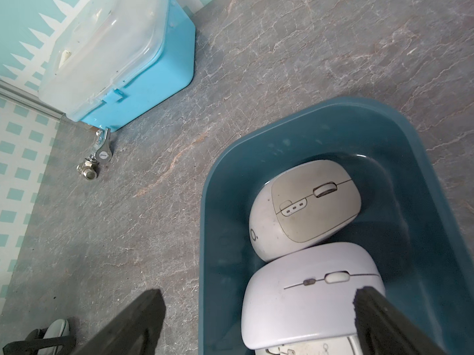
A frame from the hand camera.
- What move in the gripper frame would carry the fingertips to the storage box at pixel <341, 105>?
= 5.6 cm right, 6.2 cm up and 9.7 cm forward
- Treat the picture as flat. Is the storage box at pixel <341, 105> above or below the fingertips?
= above
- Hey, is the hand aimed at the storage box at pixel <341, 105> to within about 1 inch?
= no
